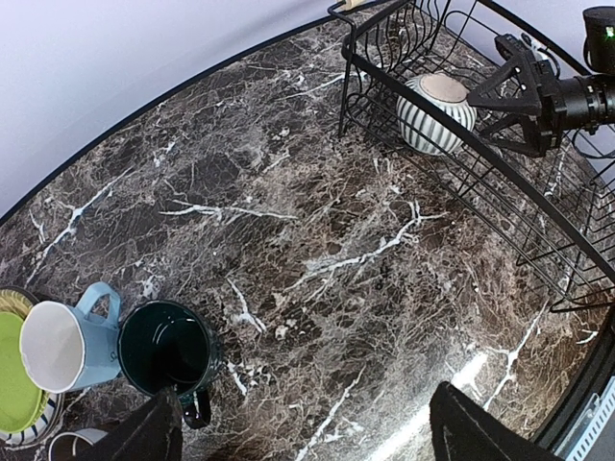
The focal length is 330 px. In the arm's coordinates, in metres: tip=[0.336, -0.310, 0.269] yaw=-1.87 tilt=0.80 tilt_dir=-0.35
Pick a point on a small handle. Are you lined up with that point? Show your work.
Small handle: pixel (97, 290)
Where the gripper would land if it went straight down: (293, 372)
Error right in the picture: about -0.175 m
Error up in the picture: about 0.064 m
Picture right, in the arm's axes = (cos(yaw), sin(yaw)) = (cos(-1.87), sin(-1.87)) = (-0.295, -0.956)
Picture up, in the arm's axes = (-sin(yaw), cos(yaw)) = (0.956, -0.295)
Move = error right * picture right + error up * picture up = -0.175 * (-0.295, -0.956) + 0.064 * (0.956, -0.295) = (0.113, 0.148) m
New position = tip + move = (0.336, -0.310) + (0.113, 0.148) = (0.449, -0.162) m
Length of the move = sqrt(0.113^2 + 0.148^2) = 0.186 m
Lined up (within 0.02 m)? 0.186 >= 0.02, so no
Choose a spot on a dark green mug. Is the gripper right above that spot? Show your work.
Dark green mug: pixel (169, 348)
Where the gripper would land if it went straight down: (293, 372)
Error right in the picture: about -0.135 m
Error up in the picture: about 0.022 m
Picture right, in the arm's axes = (cos(yaw), sin(yaw)) = (cos(-1.87), sin(-1.87)) = (-0.295, -0.956)
Picture up, in the arm's axes = (-sin(yaw), cos(yaw)) = (0.956, -0.295)
Move = error right * picture right + error up * picture up = -0.135 * (-0.295, -0.956) + 0.022 * (0.956, -0.295) = (0.061, 0.123) m
New position = tip + move = (0.336, -0.310) + (0.061, 0.123) = (0.397, -0.187) m
Length of the move = sqrt(0.061^2 + 0.123^2) = 0.137 m
Lined up (within 0.02 m)? 0.137 >= 0.02, so no
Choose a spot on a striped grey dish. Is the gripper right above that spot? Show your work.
Striped grey dish: pixel (438, 88)
Where the gripper would land if it went straight down: (293, 372)
Error right in the picture: about 0.169 m
Error up in the picture: about 0.292 m
Picture right, in the arm's axes = (cos(yaw), sin(yaw)) = (cos(-1.87), sin(-1.87)) = (-0.295, -0.956)
Picture up, in the arm's axes = (-sin(yaw), cos(yaw)) = (0.956, -0.295)
Move = error right * picture right + error up * picture up = 0.169 * (-0.295, -0.956) + 0.292 * (0.956, -0.295) = (0.229, -0.248) m
New position = tip + move = (0.336, -0.310) + (0.229, -0.248) = (0.565, -0.558) m
Length of the move = sqrt(0.229^2 + (-0.248)^2) = 0.338 m
Lined up (within 0.02 m)? 0.338 >= 0.02, so no
